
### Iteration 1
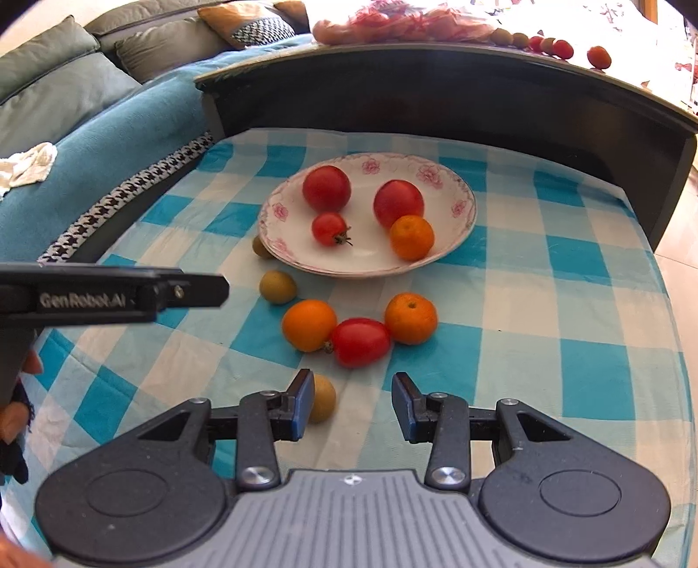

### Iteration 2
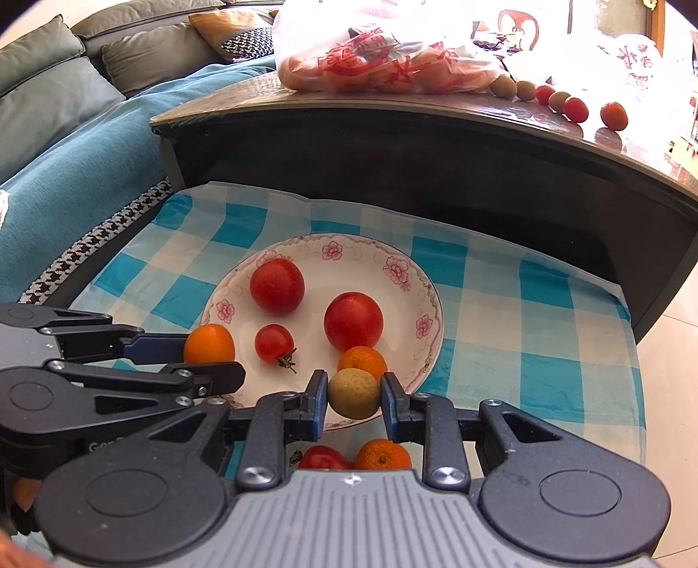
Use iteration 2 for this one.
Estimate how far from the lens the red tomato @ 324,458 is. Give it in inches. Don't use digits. seven inches
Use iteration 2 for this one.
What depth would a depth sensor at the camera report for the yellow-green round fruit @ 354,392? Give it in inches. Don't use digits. five inches

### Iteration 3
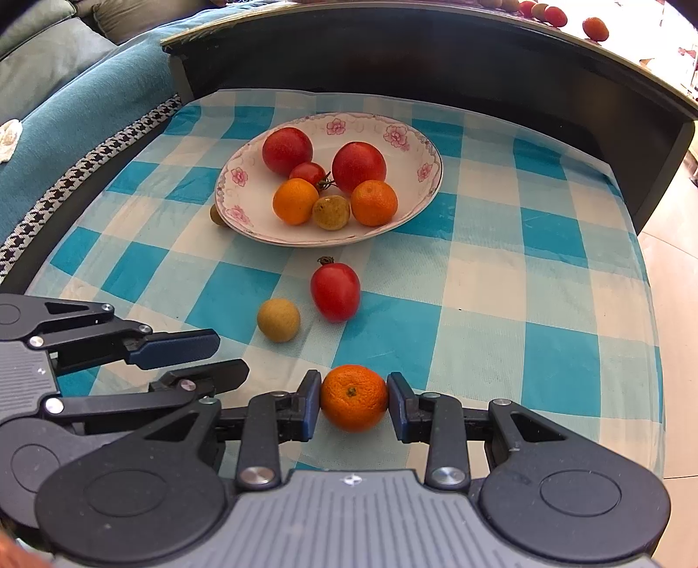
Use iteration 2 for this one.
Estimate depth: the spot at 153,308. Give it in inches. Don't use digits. eleven inches
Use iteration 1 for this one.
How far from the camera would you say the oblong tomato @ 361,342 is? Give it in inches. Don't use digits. seven inches
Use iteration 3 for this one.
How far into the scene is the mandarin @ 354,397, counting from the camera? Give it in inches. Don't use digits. five inches
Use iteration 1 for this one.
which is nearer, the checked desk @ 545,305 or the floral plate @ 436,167 the checked desk
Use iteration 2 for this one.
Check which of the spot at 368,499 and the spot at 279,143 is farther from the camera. the spot at 279,143
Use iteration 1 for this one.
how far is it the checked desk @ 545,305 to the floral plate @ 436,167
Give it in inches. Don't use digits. seven inches
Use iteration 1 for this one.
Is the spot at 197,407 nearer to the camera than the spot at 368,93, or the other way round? the spot at 197,407
